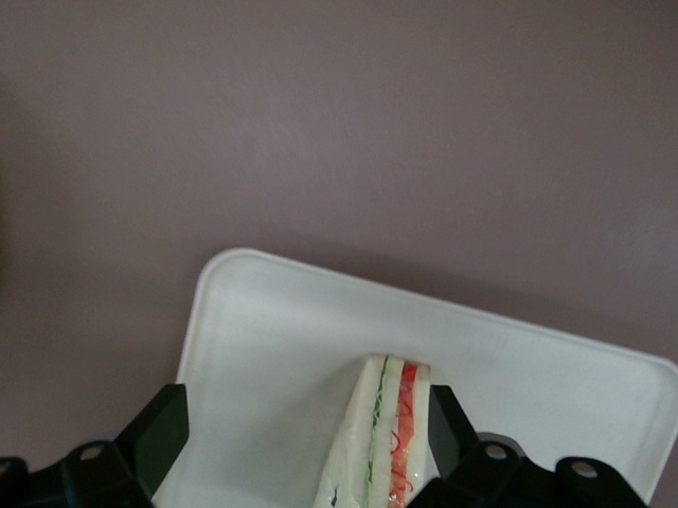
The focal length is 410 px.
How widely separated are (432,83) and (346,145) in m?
0.074

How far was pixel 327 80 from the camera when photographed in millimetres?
288

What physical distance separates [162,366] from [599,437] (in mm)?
347

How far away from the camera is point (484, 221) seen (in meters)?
0.302

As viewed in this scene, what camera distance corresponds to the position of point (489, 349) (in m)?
0.313

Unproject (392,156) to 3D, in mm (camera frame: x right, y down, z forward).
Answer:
(36, -74, 295)

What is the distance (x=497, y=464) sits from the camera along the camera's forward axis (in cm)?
9.9

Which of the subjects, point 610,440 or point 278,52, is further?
point 610,440

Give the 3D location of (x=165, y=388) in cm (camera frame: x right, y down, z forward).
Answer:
(-6.1, 4.5, 14.2)

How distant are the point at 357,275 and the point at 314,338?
5.8 centimetres

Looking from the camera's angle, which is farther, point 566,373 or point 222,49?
point 566,373

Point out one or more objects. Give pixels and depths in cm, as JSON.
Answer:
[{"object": "tray", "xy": [277, 319], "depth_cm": 30.8}, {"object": "sandwich", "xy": [386, 435], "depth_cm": 26.6}]

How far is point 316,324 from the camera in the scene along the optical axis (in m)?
0.309

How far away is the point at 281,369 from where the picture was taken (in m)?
0.314

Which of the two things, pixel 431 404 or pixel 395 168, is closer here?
pixel 431 404

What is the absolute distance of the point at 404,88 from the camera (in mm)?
289

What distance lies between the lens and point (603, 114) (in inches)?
11.50

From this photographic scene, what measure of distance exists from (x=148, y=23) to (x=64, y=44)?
61 millimetres
